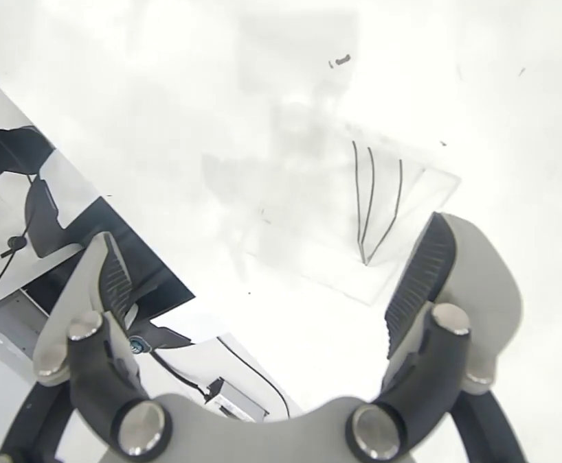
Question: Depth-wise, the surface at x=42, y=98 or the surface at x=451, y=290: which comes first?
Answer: the surface at x=451, y=290

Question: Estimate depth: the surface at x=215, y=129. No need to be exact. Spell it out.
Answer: twenty centimetres

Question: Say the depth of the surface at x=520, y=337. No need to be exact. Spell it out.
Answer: twenty-four centimetres

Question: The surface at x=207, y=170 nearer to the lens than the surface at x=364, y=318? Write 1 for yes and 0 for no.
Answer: 1

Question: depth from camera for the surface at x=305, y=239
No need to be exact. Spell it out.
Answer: twenty-three centimetres

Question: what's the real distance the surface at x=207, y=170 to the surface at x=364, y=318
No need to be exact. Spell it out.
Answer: seventeen centimetres

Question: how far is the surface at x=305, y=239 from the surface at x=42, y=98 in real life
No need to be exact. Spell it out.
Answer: twenty-three centimetres

